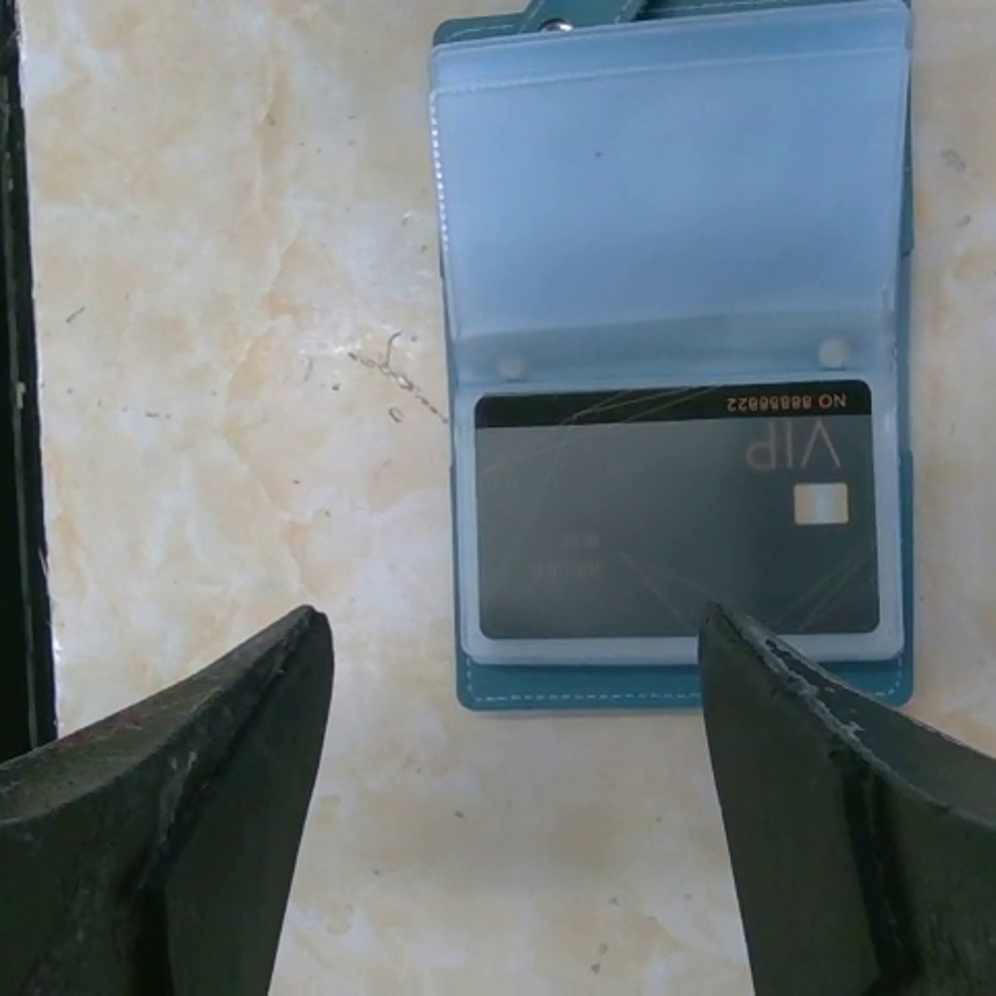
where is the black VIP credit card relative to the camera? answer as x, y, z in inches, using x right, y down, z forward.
(1.2, 0.0, 7.6)
